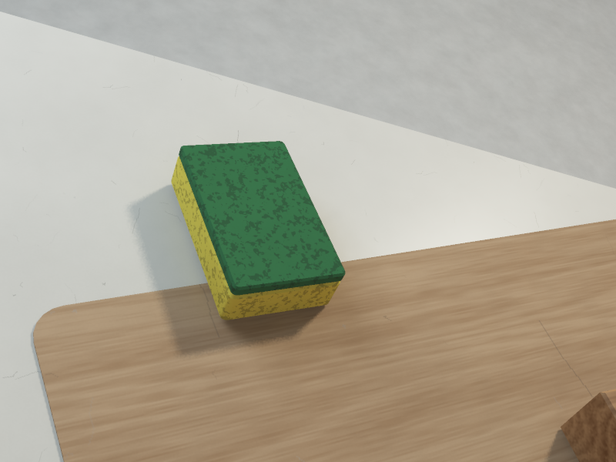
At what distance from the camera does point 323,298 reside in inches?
15.55

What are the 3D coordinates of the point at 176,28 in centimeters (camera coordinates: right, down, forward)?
(-25.8, -39.8, 163.7)

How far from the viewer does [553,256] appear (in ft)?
1.574

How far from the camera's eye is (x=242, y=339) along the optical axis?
37.6 cm

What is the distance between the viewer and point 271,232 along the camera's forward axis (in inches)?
15.23

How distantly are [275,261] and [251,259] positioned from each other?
1.1 cm

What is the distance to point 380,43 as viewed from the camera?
1830 millimetres

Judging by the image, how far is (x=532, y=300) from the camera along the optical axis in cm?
45.1

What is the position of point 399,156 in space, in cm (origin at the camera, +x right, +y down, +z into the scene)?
(5.4, -4.4, 49.6)

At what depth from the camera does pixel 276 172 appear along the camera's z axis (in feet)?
1.356

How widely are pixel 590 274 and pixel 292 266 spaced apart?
0.198 meters

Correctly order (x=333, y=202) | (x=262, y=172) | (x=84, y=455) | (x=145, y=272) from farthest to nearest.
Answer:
1. (x=333, y=202)
2. (x=262, y=172)
3. (x=145, y=272)
4. (x=84, y=455)

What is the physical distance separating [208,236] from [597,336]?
0.220 meters

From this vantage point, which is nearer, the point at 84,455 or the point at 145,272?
the point at 84,455

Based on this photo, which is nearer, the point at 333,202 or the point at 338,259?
the point at 338,259

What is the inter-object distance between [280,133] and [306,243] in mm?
107

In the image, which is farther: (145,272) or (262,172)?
(262,172)

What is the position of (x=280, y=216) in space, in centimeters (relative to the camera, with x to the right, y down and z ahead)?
(-1.3, -0.7, 39.5)

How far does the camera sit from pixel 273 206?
398mm

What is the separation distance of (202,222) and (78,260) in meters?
0.058

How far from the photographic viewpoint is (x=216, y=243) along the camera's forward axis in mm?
373

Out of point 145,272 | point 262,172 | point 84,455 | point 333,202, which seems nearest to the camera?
point 84,455

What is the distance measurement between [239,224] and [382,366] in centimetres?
9.4
